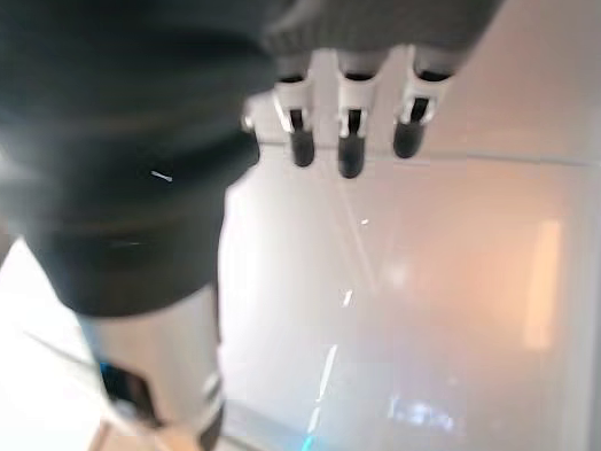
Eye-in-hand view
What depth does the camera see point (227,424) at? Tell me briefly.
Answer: It's roughly 36.6 cm from the lens.
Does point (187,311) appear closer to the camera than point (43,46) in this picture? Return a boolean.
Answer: False
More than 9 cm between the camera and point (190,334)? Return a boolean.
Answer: False
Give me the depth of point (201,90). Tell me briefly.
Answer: About 5.4 cm from the camera.
